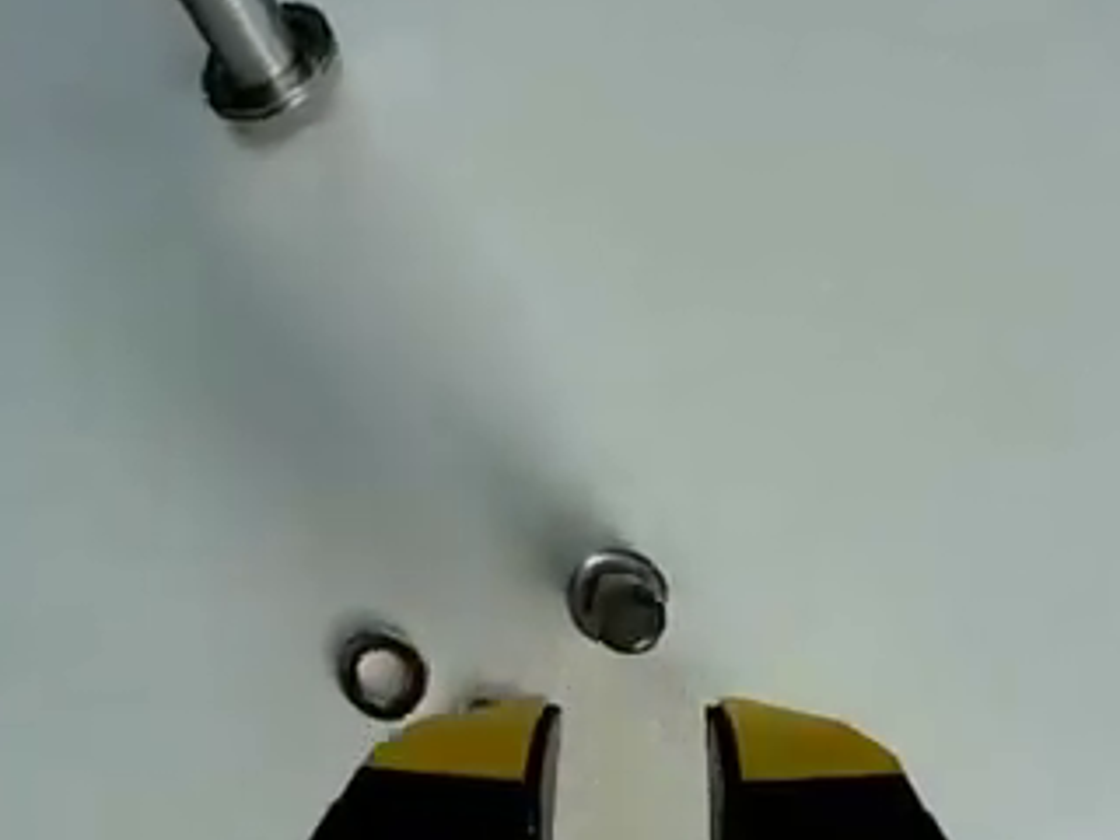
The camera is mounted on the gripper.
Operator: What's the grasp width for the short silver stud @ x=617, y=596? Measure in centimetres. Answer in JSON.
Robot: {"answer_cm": 1.9}
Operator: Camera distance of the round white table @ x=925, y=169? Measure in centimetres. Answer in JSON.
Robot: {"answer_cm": 16.7}
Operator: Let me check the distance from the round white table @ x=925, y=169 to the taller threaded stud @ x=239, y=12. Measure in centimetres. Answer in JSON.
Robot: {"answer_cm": 16.3}
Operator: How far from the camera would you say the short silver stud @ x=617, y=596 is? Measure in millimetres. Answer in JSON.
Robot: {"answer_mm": 135}
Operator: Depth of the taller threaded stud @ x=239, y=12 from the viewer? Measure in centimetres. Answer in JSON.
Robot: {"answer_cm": 12.8}
